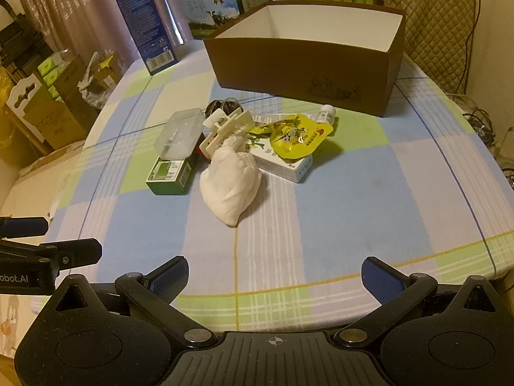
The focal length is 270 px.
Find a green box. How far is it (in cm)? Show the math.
Pixel: (169, 173)
Endpoints: (170, 160), (170, 195)
Size in pixels = 195 − 160 = 35 px
Real size ≈ 5.0 cm
Distance from the camera = focal length × real size ÷ size in pixels = 270 × 5.0 ÷ 35 = 38.6 cm
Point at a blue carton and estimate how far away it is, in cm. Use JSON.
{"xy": [146, 27], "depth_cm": 53.3}
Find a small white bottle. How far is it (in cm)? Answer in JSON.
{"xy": [327, 113], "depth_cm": 37.3}
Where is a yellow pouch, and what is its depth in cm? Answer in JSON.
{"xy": [296, 136], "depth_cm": 34.6}
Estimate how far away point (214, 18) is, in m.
0.61
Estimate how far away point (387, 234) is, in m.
0.28
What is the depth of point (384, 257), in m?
0.26
